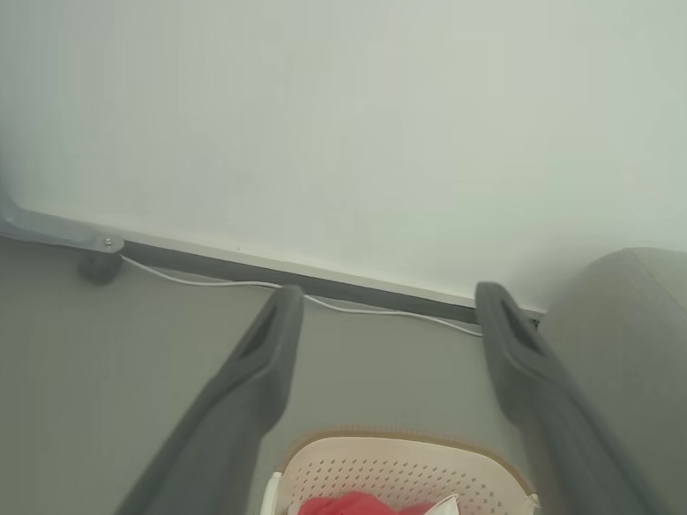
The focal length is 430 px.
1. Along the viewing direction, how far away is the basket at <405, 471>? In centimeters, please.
50.9
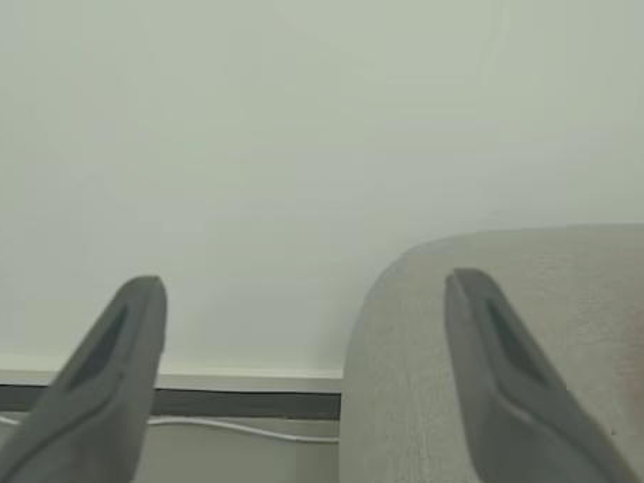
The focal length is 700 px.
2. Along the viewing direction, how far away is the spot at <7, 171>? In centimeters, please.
69.4
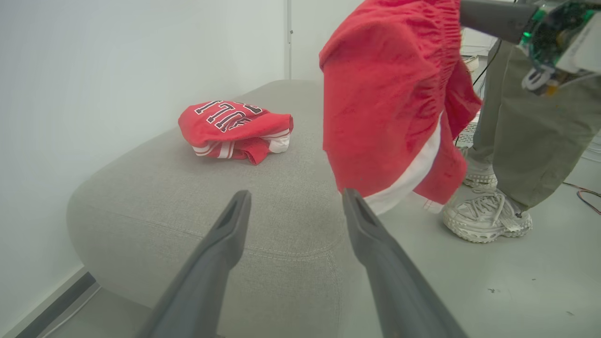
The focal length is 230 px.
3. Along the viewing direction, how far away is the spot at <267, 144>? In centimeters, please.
43.8
